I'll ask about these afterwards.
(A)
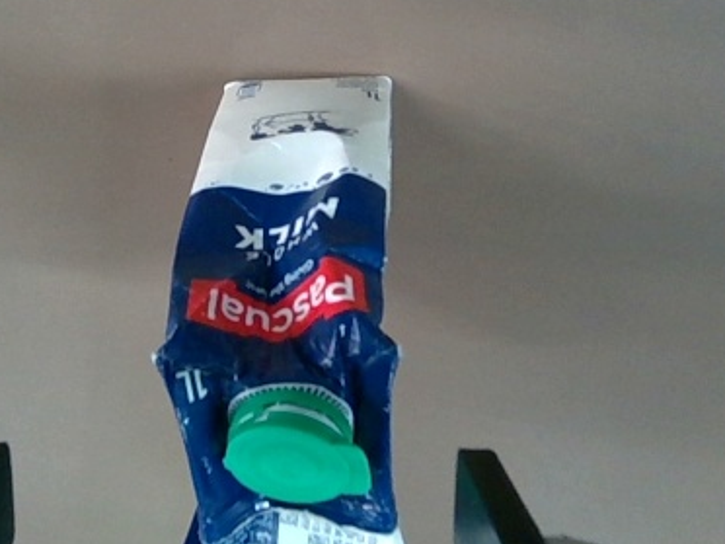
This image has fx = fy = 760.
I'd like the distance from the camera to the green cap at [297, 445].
About 17.1 cm.

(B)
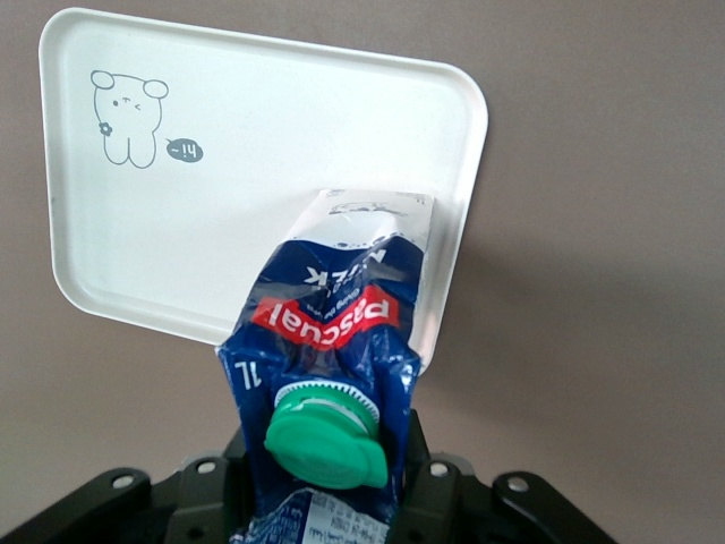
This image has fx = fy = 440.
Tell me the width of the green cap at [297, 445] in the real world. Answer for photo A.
Best guess: 3.1 cm.

